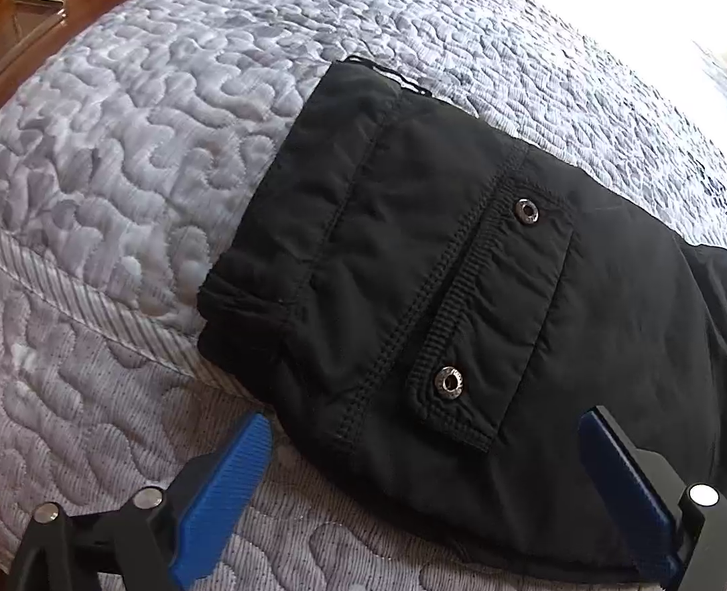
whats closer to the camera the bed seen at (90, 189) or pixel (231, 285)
That's pixel (231, 285).
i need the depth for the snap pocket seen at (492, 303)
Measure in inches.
That's 6.0 in.
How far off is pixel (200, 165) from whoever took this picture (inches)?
Roughly 7.4 in.
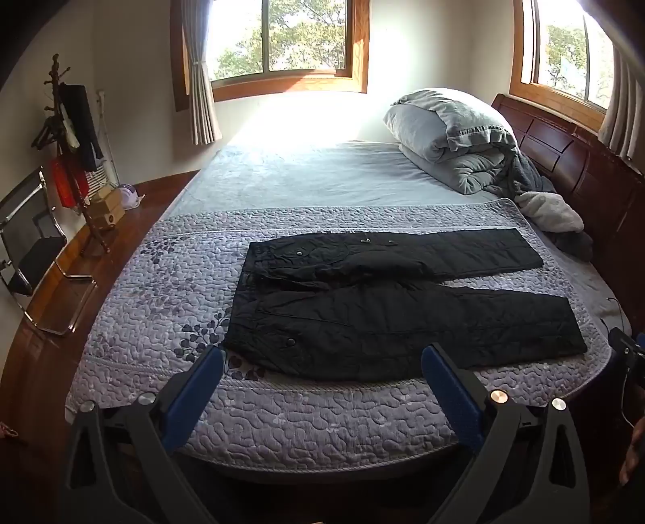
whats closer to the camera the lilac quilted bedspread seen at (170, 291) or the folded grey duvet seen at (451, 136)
That's the lilac quilted bedspread.
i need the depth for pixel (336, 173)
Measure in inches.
That's 43.8 in.
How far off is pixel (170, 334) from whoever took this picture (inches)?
Roughly 17.8 in.
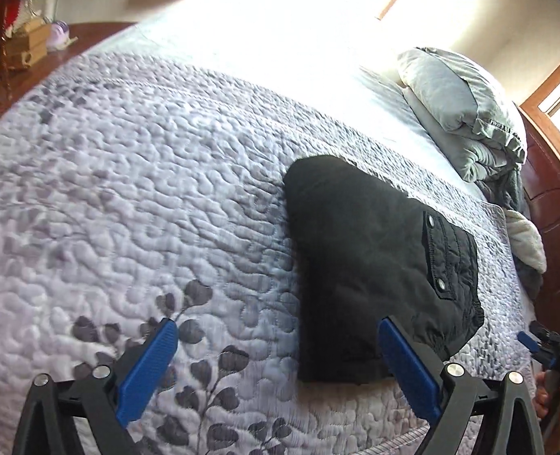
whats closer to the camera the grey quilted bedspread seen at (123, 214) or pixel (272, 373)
That's pixel (272, 373).
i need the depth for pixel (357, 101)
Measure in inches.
That's 30.4 in.
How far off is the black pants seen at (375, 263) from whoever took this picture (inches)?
Roughly 9.9 in.
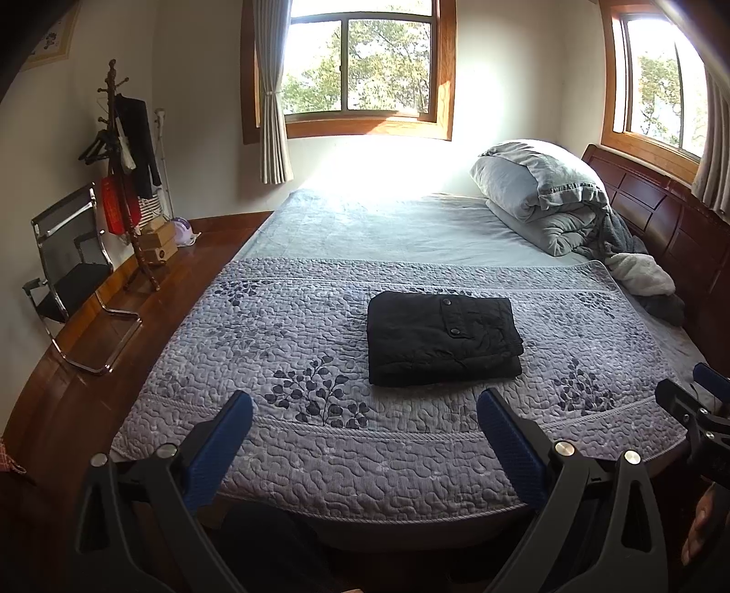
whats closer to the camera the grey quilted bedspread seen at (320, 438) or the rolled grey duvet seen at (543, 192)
That's the grey quilted bedspread.
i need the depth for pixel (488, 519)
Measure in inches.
That's 13.2 in.
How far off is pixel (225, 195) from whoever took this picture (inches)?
Roughly 85.3 in.
